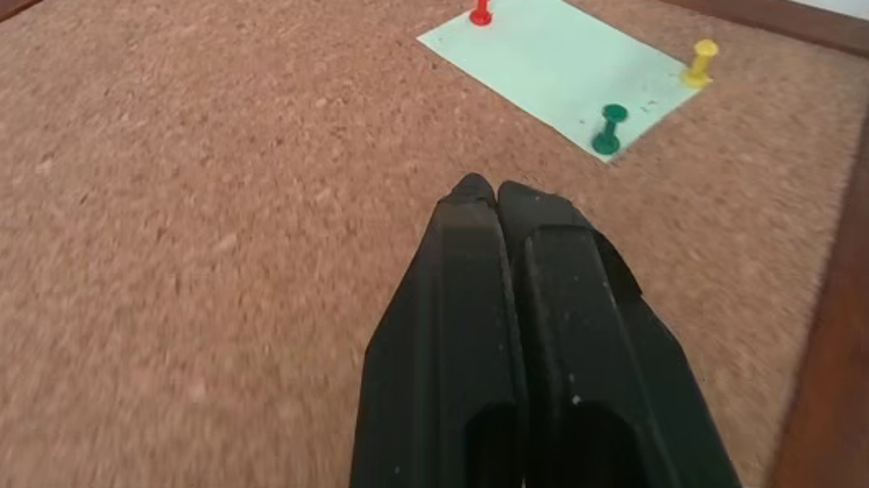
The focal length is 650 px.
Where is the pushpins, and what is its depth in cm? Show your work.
Position in the image: (608, 128)
Opposite edges: (601, 155), (619, 105)
Apparent size = √((619 − 601)² + (155 − 105)²) = 53 px
True size ≈ 1.4 cm
Depth = focal length × true size / apparent size = 650 × 1.4 / 53 = 17.2 cm
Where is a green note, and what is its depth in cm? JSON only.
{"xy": [564, 64], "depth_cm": 19.1}
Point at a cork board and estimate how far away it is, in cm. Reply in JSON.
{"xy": [163, 245], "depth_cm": 14.7}
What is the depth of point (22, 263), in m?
0.144
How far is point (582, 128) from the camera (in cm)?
17.1
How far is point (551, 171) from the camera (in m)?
0.161
